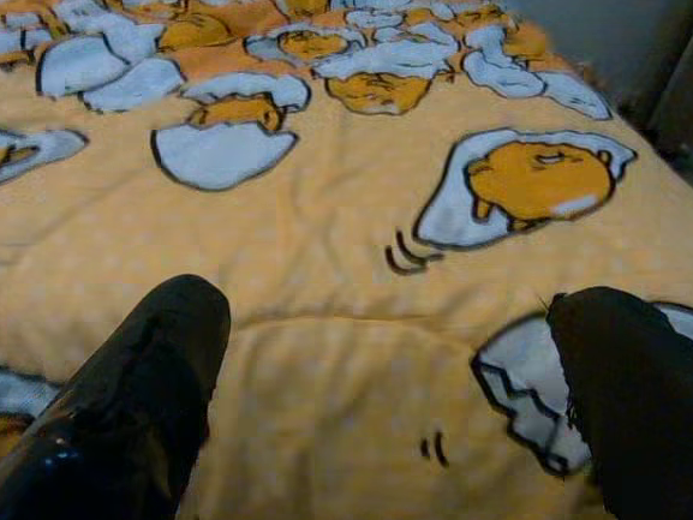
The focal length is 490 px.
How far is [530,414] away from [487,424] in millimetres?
30

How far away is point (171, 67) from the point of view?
0.591 metres

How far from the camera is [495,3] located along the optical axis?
93.7cm

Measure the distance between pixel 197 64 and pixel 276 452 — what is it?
48.9 centimetres

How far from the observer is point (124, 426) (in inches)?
2.41

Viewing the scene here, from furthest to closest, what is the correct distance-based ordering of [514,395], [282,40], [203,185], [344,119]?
1. [282,40]
2. [344,119]
3. [203,185]
4. [514,395]

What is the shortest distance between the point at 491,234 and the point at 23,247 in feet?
1.119

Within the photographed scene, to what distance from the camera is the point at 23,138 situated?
1.439 feet

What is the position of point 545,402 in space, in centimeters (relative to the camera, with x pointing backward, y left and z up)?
(-32.8, -13.5, -9.7)

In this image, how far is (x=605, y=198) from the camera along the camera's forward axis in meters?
0.415

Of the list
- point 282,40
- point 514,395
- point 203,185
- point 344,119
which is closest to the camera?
point 514,395

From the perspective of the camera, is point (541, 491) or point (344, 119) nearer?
point (541, 491)

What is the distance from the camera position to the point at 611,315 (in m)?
0.085

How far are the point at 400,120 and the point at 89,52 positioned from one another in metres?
0.395

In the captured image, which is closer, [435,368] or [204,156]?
[435,368]

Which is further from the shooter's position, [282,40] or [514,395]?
[282,40]

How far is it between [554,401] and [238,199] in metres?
0.278

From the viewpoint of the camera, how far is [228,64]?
2.022ft

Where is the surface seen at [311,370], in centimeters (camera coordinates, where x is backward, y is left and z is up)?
(-33.0, 2.4, -7.5)

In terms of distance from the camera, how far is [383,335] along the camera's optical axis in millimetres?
334

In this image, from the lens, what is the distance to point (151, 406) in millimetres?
66

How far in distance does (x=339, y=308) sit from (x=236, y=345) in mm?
74

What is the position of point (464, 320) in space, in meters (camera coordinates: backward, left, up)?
(-0.337, -0.082, -0.042)
